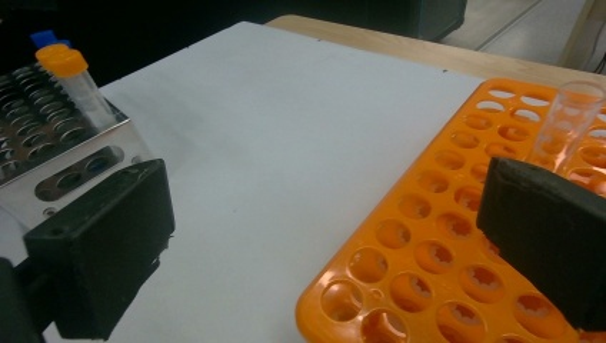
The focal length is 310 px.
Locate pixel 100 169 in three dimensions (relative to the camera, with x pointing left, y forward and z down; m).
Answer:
(0.164, 0.250, -0.002)

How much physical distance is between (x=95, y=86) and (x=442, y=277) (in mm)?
260

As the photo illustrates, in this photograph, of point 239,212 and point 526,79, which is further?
point 526,79

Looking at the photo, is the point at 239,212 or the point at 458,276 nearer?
the point at 458,276

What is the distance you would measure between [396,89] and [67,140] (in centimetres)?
31.3

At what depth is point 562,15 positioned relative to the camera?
6.279 ft

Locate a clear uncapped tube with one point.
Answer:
(572,120)

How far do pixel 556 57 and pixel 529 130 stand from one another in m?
1.879

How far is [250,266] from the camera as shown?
219mm

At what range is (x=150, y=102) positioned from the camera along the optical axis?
0.413 metres

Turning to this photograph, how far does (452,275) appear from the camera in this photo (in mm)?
144

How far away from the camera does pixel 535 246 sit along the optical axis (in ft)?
0.228

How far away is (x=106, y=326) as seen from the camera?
0.060m

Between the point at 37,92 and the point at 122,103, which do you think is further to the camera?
the point at 122,103

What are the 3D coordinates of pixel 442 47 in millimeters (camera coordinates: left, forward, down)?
(-200, 443, -177)

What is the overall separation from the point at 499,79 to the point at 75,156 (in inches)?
13.10

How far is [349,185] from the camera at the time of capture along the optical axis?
0.849 feet

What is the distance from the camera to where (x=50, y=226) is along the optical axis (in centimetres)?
5.6
